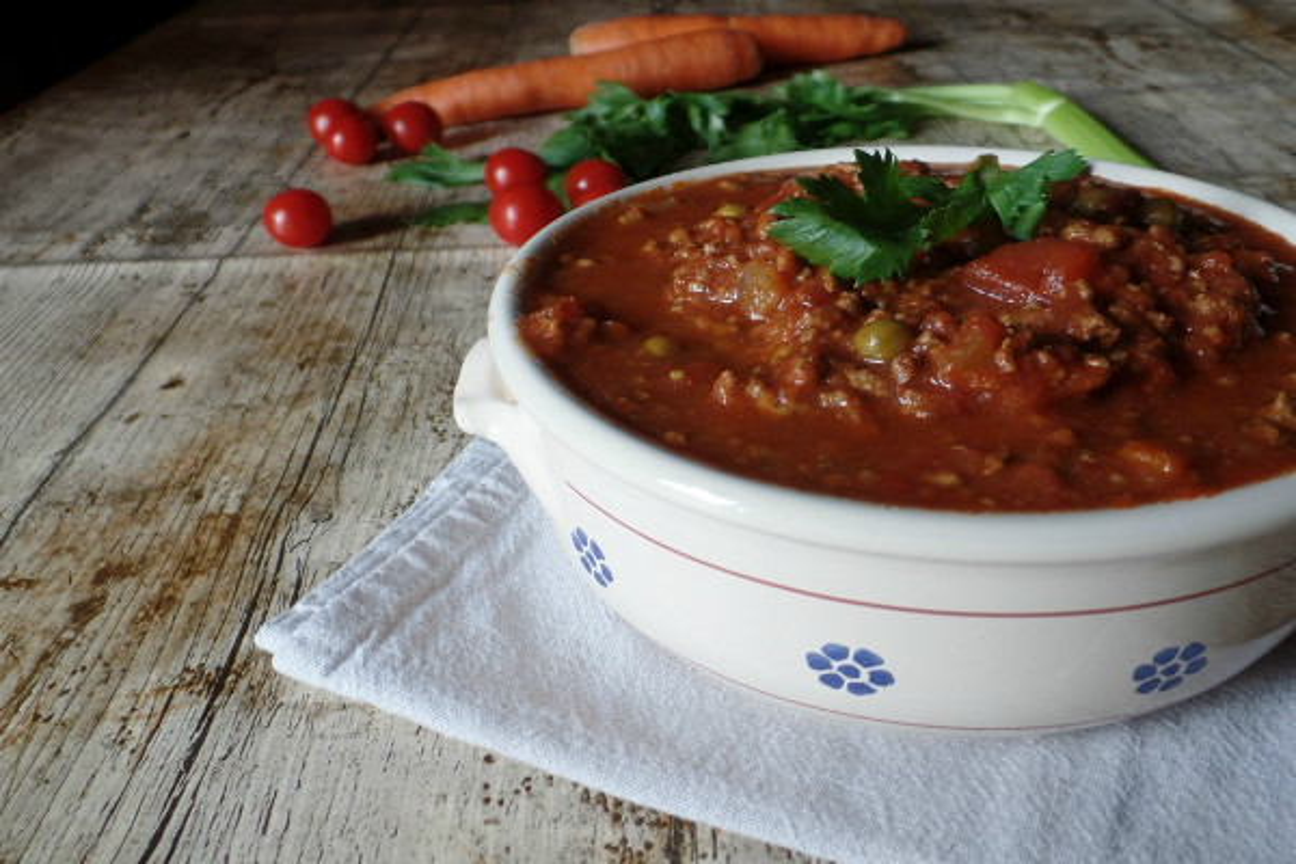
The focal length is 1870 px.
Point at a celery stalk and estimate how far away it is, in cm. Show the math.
Position in the image: (1022, 113)
Endpoints: (878, 91), (1150, 160)
Apparent size = √((1150 - 878)² + (160 - 91)²) = 281 px
Physical size ≈ 12.1 cm
Depth = focal length · physical size / apparent size = 1870 · 12.1 / 281 = 80.5 cm
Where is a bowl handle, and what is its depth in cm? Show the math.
Position in the image: (504, 424)
Endpoints: (465, 357), (558, 515)
Apparent size = √((558 - 465)² + (515 - 357)²) = 183 px
Physical size ≈ 4.4 cm
Depth = focal length · physical size / apparent size = 1870 · 4.4 / 183 = 45.0 cm
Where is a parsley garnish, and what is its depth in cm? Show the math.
Position in the image: (910, 210)
Endpoints: (772, 236), (1083, 169)
Apparent size = √((1083 - 772)² + (236 - 169)²) = 318 px
Physical size ≈ 7.4 cm
Depth = focal length · physical size / apparent size = 1870 · 7.4 / 318 = 43.5 cm
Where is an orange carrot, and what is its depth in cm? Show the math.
Position in the image: (586, 72)
Endpoints: (370, 111), (759, 50)
Apparent size = √((759 - 370)² + (111 - 50)²) = 394 px
Physical size ≈ 18.9 cm
Depth = focal length · physical size / apparent size = 1870 · 18.9 / 394 = 89.7 cm
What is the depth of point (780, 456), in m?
0.389
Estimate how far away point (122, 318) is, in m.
0.663
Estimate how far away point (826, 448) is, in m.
0.391
